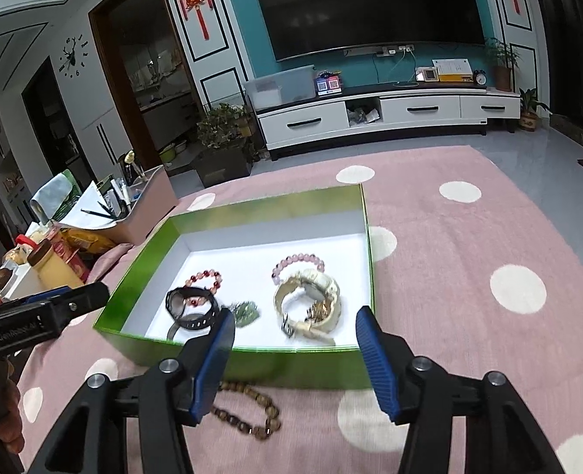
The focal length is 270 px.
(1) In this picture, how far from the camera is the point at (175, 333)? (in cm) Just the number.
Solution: 28
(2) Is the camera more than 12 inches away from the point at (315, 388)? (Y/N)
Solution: N
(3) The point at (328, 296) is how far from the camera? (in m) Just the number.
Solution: 0.24
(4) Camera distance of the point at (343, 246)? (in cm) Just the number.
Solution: 33
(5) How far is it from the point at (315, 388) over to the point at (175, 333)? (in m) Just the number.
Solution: 0.18
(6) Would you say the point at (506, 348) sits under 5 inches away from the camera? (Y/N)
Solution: N
